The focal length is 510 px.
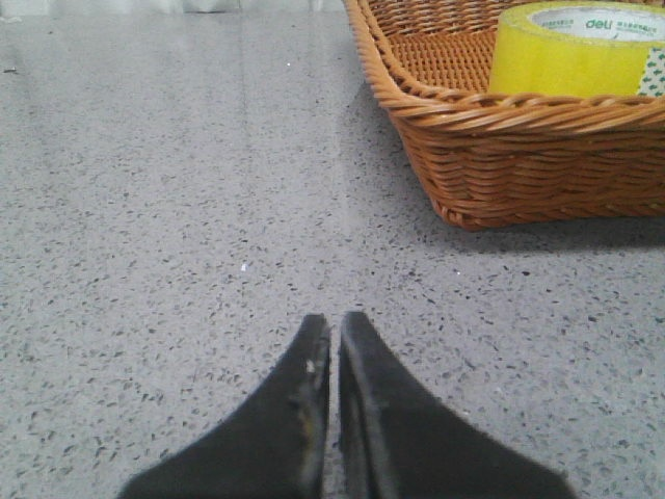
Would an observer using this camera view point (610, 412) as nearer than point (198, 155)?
Yes

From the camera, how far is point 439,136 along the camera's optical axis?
7.21 inches

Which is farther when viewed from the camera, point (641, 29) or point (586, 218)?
point (641, 29)

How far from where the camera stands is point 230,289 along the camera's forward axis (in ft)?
0.66

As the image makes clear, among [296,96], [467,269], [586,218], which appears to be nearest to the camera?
[467,269]

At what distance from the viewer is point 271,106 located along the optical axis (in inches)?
14.06

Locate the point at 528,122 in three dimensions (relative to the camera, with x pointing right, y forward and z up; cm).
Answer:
(6.3, 16.8, 3.5)

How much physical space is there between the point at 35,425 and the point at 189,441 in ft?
0.15

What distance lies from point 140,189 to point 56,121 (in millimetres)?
125

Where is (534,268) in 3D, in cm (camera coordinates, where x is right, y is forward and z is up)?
(8.1, 20.6, -1.6)

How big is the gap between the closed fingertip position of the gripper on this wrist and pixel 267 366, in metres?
0.06

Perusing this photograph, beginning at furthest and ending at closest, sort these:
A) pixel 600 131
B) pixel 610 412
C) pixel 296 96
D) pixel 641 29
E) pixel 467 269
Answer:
pixel 296 96
pixel 641 29
pixel 467 269
pixel 600 131
pixel 610 412

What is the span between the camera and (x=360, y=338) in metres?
0.10

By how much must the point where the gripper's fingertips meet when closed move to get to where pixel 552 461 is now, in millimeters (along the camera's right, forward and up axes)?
(60, 24, -30)

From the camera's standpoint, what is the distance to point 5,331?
185 mm

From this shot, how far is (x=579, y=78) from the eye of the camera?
9.53 inches

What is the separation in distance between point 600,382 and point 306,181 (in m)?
0.16

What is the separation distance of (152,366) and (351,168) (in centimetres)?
15.1

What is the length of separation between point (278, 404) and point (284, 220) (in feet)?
0.55

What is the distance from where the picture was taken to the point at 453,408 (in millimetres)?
155

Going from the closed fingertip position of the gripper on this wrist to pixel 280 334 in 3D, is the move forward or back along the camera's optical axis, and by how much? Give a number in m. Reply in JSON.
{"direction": "forward", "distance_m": 0.064}

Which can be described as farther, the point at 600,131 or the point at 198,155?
the point at 198,155

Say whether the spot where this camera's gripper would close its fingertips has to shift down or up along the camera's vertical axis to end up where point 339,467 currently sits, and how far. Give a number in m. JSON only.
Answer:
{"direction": "down", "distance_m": 0.033}

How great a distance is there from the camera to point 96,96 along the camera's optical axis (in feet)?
1.24

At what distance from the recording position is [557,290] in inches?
7.70

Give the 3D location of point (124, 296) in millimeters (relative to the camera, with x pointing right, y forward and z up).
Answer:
(-80, 198, -26)

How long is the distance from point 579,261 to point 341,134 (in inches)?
6.25
